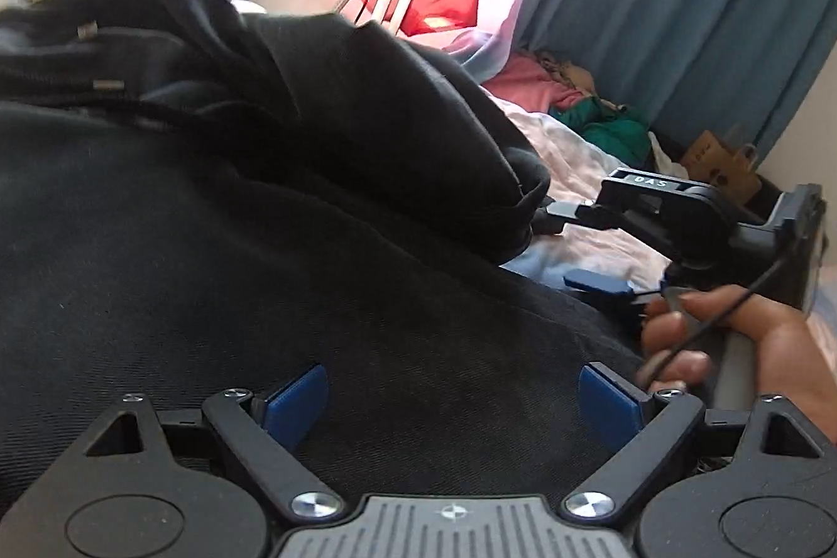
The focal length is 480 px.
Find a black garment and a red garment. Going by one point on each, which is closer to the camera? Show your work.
Black garment: pixel (305, 282), depth ~ 21.6 cm
Red garment: pixel (521, 83), depth ~ 139.9 cm
Comparison: 21.6 < 139.9
Answer: black garment
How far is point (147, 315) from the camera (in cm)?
15.8
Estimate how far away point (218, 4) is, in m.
0.320
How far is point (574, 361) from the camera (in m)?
0.261
